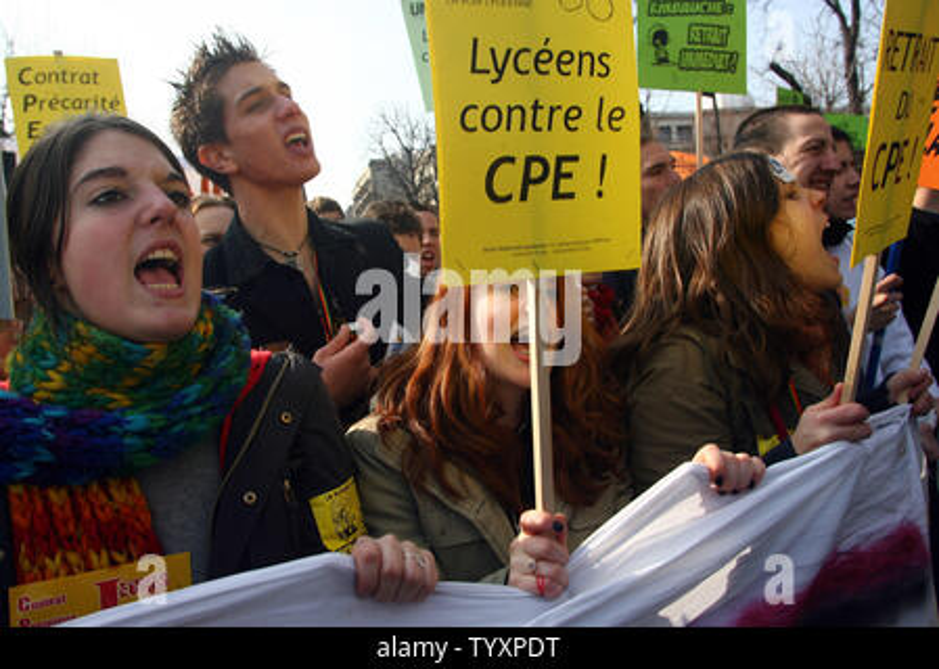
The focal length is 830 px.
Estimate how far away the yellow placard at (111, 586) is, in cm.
150.1
